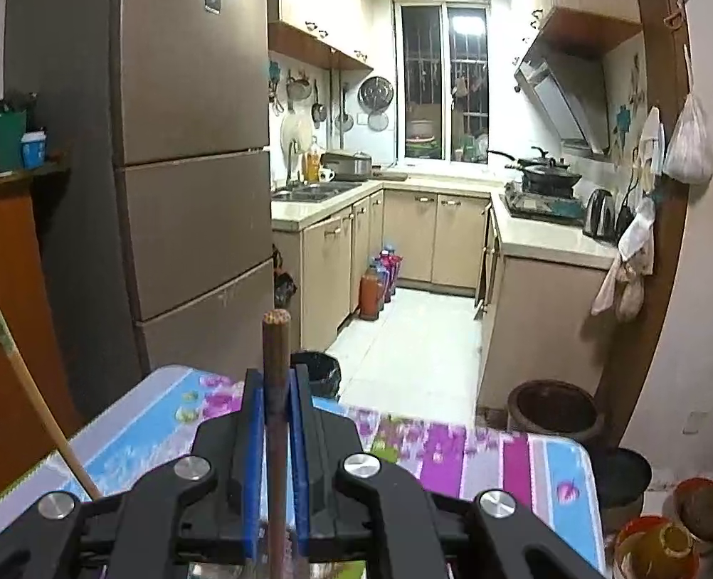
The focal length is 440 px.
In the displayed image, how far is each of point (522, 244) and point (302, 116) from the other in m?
1.95

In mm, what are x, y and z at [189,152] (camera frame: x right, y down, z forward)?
(-379, -320, 925)

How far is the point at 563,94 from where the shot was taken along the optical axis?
1.77 metres

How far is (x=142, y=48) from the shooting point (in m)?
0.72

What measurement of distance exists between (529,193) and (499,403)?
0.98 m

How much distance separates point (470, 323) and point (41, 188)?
2492mm

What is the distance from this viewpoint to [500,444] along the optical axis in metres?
0.62

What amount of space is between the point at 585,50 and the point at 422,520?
7.486ft

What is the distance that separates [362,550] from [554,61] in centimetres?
224.2

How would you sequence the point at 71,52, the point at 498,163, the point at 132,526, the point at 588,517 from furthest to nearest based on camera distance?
the point at 498,163
the point at 71,52
the point at 588,517
the point at 132,526

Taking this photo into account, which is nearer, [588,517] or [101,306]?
[588,517]

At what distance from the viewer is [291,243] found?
1806mm

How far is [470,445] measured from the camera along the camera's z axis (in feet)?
2.04

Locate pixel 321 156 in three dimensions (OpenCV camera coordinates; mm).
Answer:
(-226, -939, 2981)

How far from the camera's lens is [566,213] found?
6.336 feet

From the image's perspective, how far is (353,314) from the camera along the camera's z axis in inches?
110.77

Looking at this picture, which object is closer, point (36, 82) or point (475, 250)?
point (36, 82)

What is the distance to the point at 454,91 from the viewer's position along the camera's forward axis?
10.631ft

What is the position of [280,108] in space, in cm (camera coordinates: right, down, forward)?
(-44.7, -112.9, 252.8)

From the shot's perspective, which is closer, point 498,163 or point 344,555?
point 344,555

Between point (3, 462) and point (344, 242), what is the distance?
189.9 cm

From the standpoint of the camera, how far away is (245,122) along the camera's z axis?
3.657 feet

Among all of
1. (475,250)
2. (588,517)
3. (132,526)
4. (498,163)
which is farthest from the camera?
(498,163)
